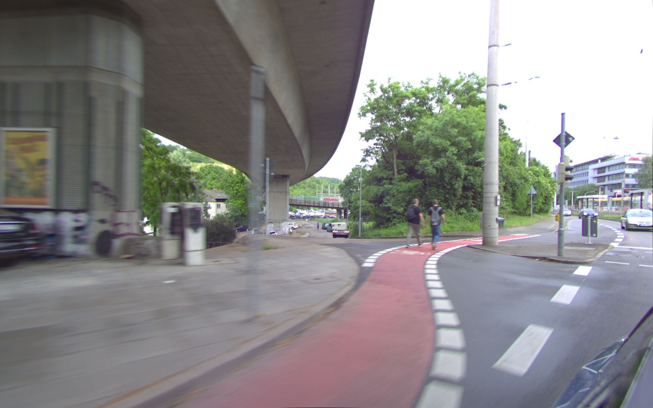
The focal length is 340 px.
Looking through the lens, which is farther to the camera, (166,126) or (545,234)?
(166,126)

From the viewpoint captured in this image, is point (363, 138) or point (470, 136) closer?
point (470, 136)

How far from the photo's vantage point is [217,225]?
48489 mm

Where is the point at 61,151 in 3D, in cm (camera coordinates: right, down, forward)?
(-639, -114, 827)

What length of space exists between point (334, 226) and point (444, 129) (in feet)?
78.6

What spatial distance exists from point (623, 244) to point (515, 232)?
24.9 feet

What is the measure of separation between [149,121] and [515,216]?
28430mm

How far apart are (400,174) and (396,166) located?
37.5 inches

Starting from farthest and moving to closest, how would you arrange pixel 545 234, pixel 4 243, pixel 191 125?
pixel 191 125 > pixel 545 234 > pixel 4 243

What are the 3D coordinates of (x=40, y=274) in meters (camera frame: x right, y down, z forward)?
(-5.39, 1.36, 6.46)

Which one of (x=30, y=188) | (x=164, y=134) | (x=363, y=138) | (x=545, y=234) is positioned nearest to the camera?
(x=30, y=188)

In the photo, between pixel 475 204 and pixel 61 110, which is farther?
pixel 475 204

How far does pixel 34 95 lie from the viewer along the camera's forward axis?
8.32 metres

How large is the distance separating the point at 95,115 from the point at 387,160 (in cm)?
2656

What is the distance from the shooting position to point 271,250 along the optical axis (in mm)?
11761

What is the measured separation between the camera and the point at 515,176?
28.0 meters

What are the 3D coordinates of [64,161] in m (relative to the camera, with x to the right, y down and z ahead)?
(-6.32, -0.91, 8.28)

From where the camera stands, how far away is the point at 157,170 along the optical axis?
40.3 m

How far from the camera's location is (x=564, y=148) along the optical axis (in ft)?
33.0

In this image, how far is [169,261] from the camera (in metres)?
8.01

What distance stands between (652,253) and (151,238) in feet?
49.5

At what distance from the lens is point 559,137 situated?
1024cm

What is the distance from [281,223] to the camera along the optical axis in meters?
67.4
